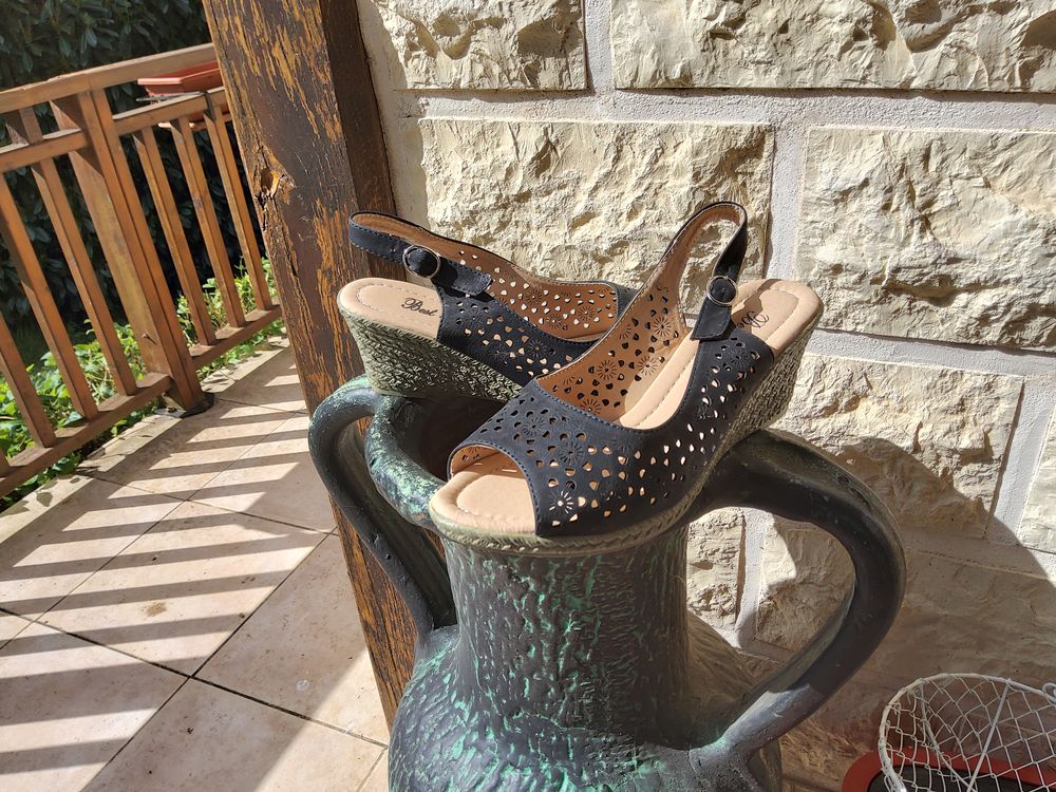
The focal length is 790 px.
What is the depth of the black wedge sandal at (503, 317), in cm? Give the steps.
Edge pixels: (347, 224), (624, 310)
True size: about 16.9 cm
Size in pixels = sqrt((624 - 347)^2 + (310 - 224)^2) = 290 px
Depth = focal length * true size / size in pixels = 790 * 16.9 / 290 = 46.0 cm
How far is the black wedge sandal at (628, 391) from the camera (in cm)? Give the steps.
Edge pixels: (435, 515), (744, 211)
True size: about 20.4 cm
Size in pixels = sqrt((744 - 435)^2 + (515 - 211)^2) = 433 px
Depth = focal length * true size / size in pixels = 790 * 20.4 / 433 = 37.2 cm
